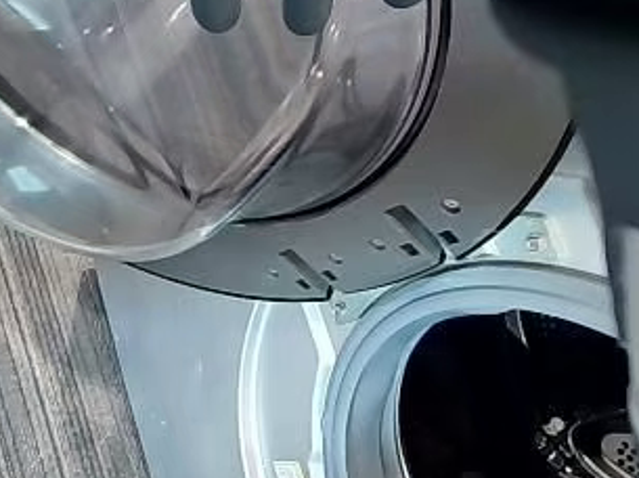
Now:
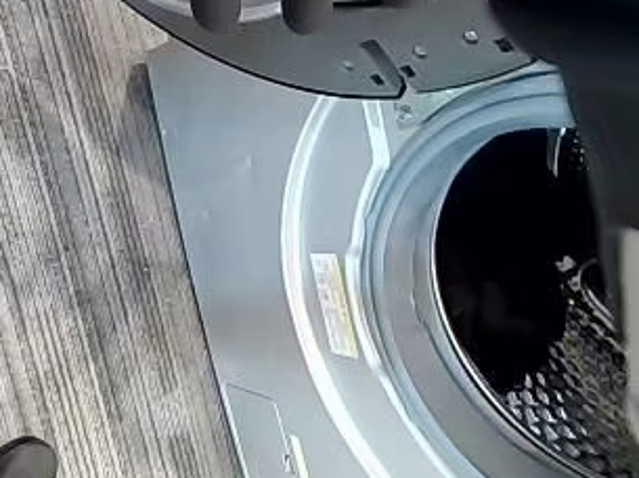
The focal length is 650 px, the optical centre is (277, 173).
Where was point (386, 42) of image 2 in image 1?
[303, 251]
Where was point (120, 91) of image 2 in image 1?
[70, 299]
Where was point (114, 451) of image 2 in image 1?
out of view
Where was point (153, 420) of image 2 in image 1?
out of view
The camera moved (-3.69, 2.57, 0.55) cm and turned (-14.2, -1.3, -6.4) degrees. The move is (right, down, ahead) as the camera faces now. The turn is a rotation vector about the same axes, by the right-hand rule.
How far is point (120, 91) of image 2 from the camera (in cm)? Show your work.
Match in image 1: (70, 299)
Lens distortion: small
Corrected for the turn = (70, 299) rotated by (14.2, 1.3, 6.4) degrees = (85, 114)
Disparity in x = 85 - 120 = -35 px
Pixels from centre = 85 - 277 = -192 px
Depth = (focal length · move right - pixels from centre · move ahead) / disparity = (650 · (-3.69) - (-192) · 0.55) / (-35) = (-2398.5 - (-105.6)) / (-35) = -2292.9 / (-35) = 65.5 cm
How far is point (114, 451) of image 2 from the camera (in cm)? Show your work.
Match in image 1: out of view, so can't triangulate
Depth by eye ≈ 64.0 cm
